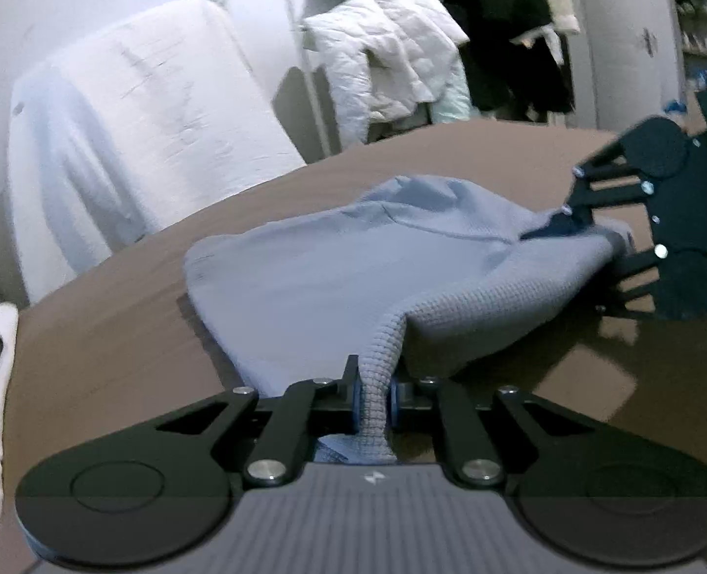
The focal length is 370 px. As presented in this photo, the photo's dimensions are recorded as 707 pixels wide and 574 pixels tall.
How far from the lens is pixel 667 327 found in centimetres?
19.1

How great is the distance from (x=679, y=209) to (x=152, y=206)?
888 millimetres

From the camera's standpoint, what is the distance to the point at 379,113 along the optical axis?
111.7 centimetres

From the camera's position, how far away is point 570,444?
2.47 inches

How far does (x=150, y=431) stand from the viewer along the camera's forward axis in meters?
0.070

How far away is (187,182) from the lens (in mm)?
794

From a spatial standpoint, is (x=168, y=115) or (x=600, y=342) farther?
(x=168, y=115)

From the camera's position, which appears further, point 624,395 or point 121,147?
point 121,147

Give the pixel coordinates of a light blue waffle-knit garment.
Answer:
(368, 265)

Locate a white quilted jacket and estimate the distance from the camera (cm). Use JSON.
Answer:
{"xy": [387, 59], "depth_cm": 104.5}

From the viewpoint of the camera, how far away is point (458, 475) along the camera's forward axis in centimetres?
6.1

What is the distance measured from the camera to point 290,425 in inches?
3.19

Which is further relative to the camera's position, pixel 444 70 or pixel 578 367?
pixel 444 70

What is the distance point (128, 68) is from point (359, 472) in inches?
39.37

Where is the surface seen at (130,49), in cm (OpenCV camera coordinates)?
(-57.5, -60.3, 64.9)

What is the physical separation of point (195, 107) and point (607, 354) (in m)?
0.942

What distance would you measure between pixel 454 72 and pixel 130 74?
3.551 feet

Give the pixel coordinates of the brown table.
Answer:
(98,328)

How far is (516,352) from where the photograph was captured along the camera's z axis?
218mm

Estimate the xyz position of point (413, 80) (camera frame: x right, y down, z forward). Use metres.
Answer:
(0.200, -0.717, 1.105)
